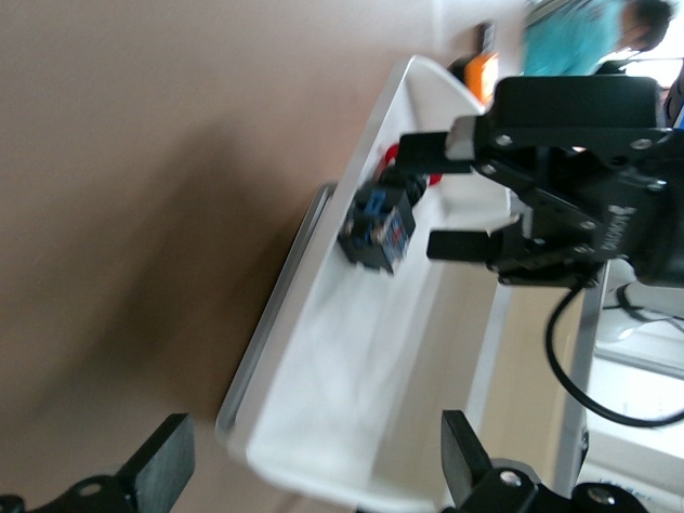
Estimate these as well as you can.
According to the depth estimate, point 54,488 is 0.273 metres from the camera.
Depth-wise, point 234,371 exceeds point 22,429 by 0.153 metres.
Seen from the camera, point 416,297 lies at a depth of 0.384 metres.
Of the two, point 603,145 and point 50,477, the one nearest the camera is point 603,145.
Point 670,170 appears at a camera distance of 0.199 metres.
